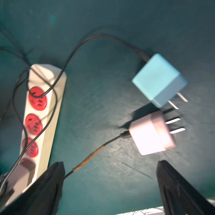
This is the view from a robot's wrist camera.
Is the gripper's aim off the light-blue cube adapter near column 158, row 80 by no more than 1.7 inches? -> No
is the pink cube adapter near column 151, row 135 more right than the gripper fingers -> Yes
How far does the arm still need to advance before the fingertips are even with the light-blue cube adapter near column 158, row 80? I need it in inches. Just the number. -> 2.8
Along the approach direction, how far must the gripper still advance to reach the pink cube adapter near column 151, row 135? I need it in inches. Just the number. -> 2.2
